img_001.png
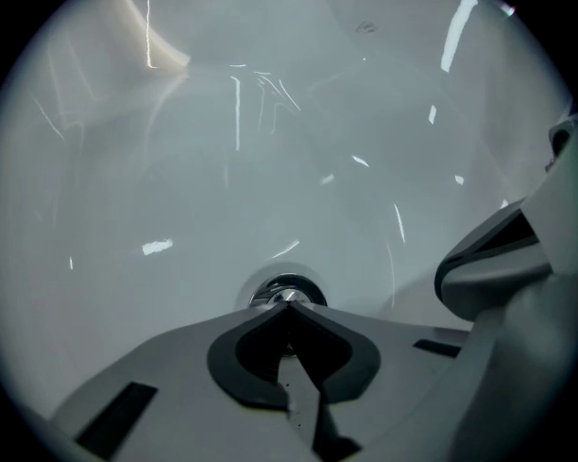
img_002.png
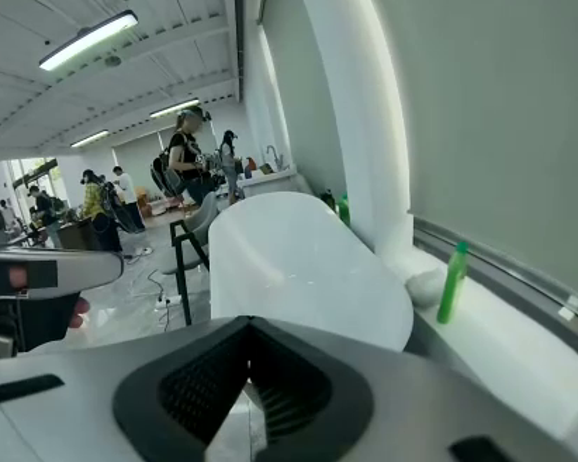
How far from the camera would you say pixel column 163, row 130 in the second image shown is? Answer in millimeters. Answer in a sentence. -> It's roughly 3805 millimeters from the lens.
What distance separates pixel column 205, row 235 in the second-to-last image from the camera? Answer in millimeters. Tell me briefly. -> Roughly 98 millimeters from the viewpoint.
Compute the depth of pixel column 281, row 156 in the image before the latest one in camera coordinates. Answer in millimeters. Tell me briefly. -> Roughly 152 millimeters from the viewpoint.
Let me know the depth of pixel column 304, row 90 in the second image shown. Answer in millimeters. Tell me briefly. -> Close to 1461 millimeters.
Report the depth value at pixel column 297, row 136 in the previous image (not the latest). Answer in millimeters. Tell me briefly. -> About 172 millimeters.
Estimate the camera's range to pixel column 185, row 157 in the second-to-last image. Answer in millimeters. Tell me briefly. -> 115 millimeters.
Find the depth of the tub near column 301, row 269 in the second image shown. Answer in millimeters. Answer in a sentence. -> The tub near column 301, row 269 in the second image shown sits about 1324 millimeters away.
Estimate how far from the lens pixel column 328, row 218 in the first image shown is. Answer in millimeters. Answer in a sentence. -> The depth is 139 millimeters.
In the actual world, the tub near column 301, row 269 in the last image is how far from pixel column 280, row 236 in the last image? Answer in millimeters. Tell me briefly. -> Looks like 255 millimeters.
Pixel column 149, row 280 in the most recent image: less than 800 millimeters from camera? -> no
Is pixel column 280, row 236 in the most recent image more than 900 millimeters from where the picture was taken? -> yes
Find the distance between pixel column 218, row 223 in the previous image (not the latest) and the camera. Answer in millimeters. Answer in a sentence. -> Its depth is about 104 millimeters.
